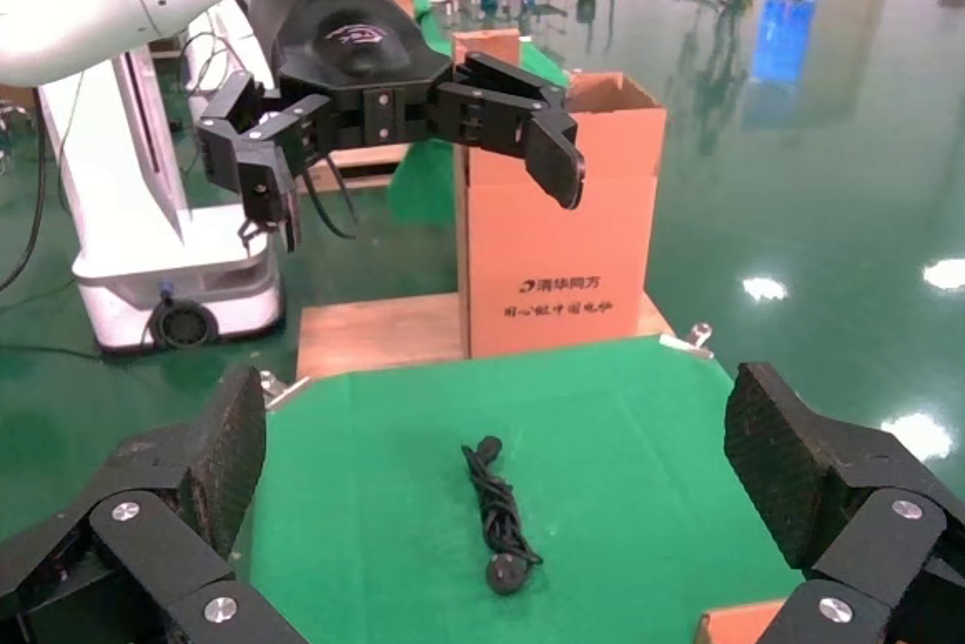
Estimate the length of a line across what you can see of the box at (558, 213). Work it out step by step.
True span: about 38.0 cm
Endpoints: (460, 218), (653, 210)
Span in the image = sqrt((653 - 460)^2 + (218 - 210)^2) = 193 px
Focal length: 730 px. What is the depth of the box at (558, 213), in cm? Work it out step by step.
Distance from the camera = focal length * true span / span in the image = 730 * 38.0 / 193 = 143.7 cm
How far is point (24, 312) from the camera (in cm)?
226.8
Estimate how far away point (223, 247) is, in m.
1.960
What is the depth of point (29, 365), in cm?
203.6
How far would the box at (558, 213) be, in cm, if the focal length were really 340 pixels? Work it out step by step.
Distance from the camera = focal length * true span / span in the image = 340 * 38.0 / 193 = 66.9 cm
